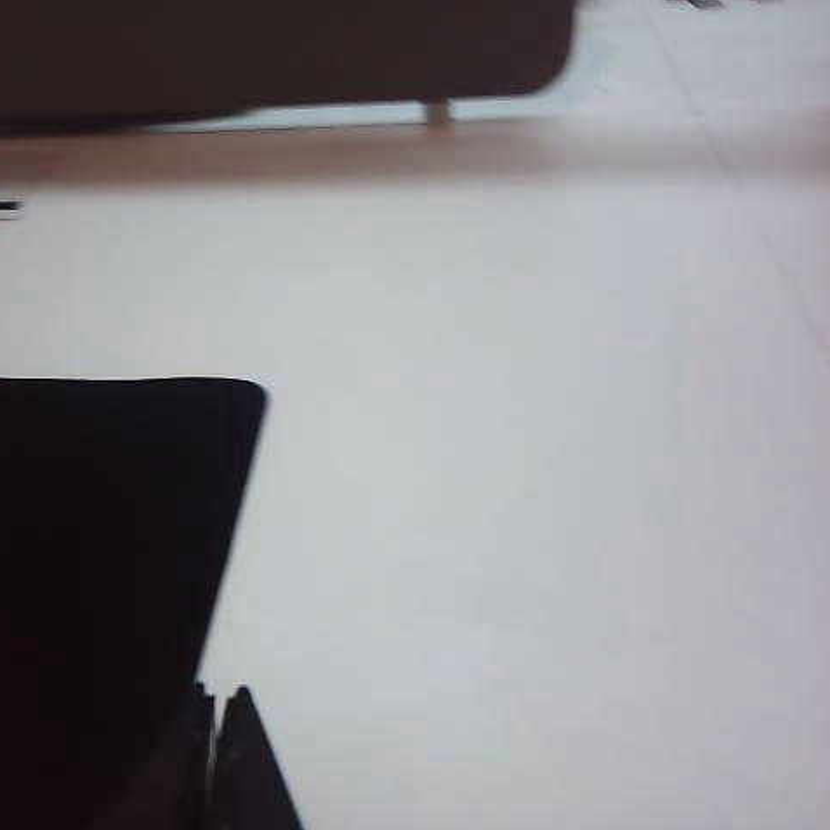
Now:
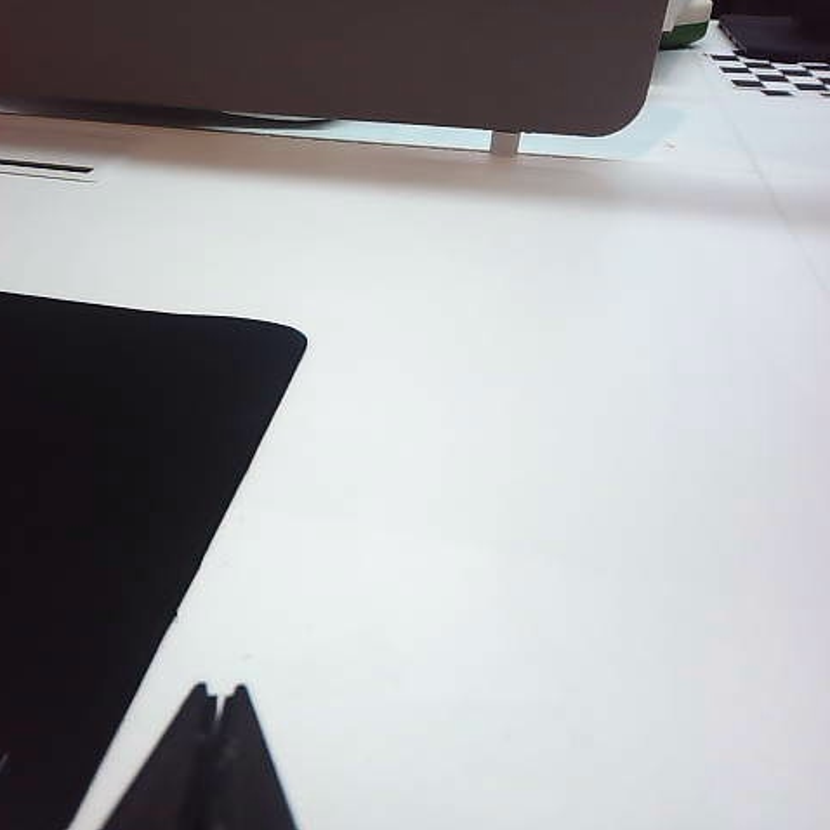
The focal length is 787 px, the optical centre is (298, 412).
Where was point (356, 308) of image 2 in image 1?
[312, 342]
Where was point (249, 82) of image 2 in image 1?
[166, 82]
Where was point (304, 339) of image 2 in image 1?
[264, 393]
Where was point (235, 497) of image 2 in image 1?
[219, 593]
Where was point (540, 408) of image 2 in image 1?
[507, 440]
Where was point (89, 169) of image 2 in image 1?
[16, 203]
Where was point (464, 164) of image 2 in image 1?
[401, 142]
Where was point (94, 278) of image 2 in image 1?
[42, 343]
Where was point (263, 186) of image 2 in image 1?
[198, 200]
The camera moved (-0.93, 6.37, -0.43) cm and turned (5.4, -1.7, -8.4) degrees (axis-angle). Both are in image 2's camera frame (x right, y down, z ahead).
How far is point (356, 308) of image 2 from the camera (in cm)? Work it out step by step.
Match in image 1: (312, 342)
Lens distortion: small
Corrected for the turn = (312, 342) rotated by (-5.4, 1.7, 8.4) degrees = (340, 421)
Disparity in y = 421 - 308 = 113 px
Pixels from centre = 421 - 412 = 9 px
Depth = (focal length * move down - pixels from centre * move ahead) / disparity = (787 * 6.37 - 9 * (-0.43)) / 113 = (5013.19 - (-3.87)) / 113 = 5017.06 / 113 = 44.4 cm
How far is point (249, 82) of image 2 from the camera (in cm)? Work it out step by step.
Match in image 1: (166, 82)
Lens distortion: small
Corrected for the turn = (166, 82) rotated by (-5.4, 1.7, 8.4) degrees = (236, 154)
Disparity in y = 154 - 82 = 72 px
Pixels from centre = 154 - 412 = -258 px
Depth = (focal length * move down - pixels from centre * move ahead) / disparity = (787 * 6.37 - (-258) * (-0.43)) / 72 = (5013.19 - 110.94) / 72 = 4902.25 / 72 = 68.1 cm
